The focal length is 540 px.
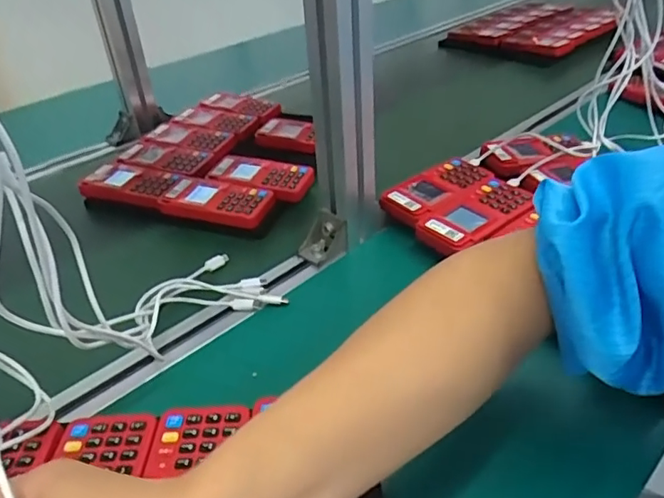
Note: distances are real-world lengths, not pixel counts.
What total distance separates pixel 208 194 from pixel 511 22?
2.150ft

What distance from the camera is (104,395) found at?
0.413 m

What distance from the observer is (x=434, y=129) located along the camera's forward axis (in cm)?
103.4

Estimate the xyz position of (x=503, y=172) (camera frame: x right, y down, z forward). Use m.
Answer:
(0.188, -0.084, 0.596)

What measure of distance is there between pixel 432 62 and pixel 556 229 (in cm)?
75.6

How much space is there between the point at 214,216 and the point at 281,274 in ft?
0.349

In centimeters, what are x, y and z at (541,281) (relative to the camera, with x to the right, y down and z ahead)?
(11.7, 1.8, 30.3)

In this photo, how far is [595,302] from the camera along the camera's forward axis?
10.07 inches

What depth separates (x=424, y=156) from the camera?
3.602 ft

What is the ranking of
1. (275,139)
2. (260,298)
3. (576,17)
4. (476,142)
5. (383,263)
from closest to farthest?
(260,298) < (383,263) < (275,139) < (576,17) < (476,142)

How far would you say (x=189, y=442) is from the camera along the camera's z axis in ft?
1.133

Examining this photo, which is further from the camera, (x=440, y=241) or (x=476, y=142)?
(x=476, y=142)

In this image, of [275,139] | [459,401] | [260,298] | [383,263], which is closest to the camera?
[459,401]

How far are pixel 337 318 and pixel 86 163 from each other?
1.294ft

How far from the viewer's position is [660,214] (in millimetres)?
253

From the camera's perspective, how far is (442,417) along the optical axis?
0.926 ft

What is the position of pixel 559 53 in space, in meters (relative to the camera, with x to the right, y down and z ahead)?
(0.359, -0.309, 0.857)

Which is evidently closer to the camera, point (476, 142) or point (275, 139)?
point (275, 139)

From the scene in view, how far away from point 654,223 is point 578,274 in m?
0.043

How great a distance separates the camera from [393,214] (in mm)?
561

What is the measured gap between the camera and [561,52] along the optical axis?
85.7 centimetres

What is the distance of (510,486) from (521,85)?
72.2 cm
